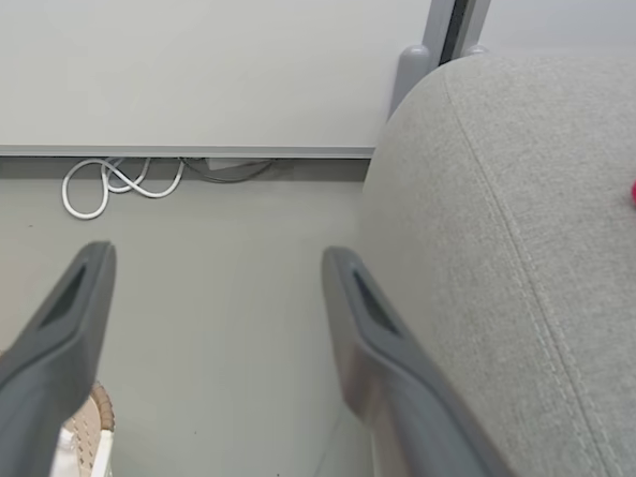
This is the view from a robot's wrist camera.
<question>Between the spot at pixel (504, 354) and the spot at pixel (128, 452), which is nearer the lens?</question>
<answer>That's the spot at pixel (504, 354).</answer>
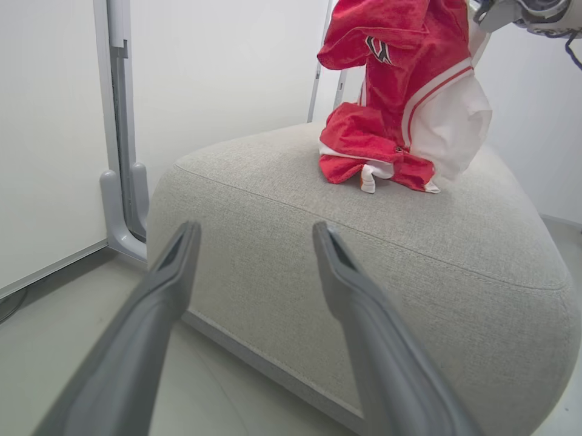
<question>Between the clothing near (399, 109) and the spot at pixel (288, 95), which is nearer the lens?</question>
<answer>That's the clothing near (399, 109).</answer>
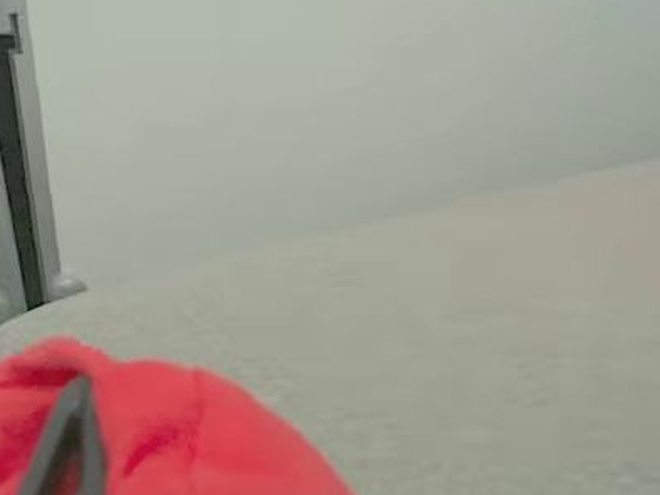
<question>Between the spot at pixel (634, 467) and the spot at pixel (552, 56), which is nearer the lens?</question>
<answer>That's the spot at pixel (634, 467).</answer>
